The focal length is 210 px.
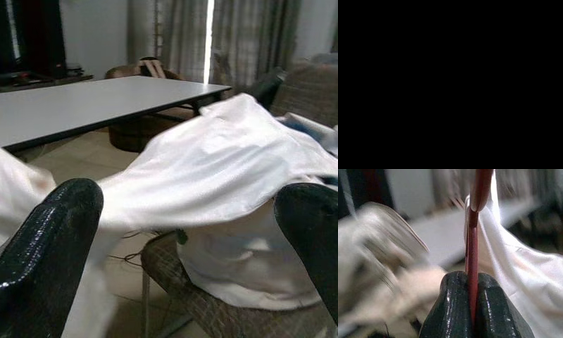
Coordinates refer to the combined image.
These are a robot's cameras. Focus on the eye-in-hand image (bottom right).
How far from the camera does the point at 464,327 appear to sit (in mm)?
60

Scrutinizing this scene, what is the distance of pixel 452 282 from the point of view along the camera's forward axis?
0.076m

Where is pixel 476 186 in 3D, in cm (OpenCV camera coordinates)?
(0.9, -2.3, 7.2)

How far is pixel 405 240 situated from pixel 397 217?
5.5cm

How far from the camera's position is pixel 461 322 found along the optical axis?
0.060 m

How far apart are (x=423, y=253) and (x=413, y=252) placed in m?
0.030

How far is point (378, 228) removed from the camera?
1.267 feet

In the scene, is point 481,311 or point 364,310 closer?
point 481,311

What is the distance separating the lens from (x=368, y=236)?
0.363 m

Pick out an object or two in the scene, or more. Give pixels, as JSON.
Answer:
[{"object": "shirt", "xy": [552, 306]}, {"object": "thin red hanger", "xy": [480, 185]}]

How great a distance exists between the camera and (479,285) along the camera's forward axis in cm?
7.7

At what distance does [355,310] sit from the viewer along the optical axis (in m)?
0.362

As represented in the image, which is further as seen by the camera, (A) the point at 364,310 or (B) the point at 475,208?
(A) the point at 364,310

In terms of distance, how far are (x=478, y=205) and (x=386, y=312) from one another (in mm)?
340

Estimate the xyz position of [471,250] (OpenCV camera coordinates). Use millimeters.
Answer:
(8, -1, 80)

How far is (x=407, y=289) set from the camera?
39.6 cm

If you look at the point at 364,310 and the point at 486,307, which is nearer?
the point at 486,307

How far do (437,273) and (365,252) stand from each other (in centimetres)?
15.4
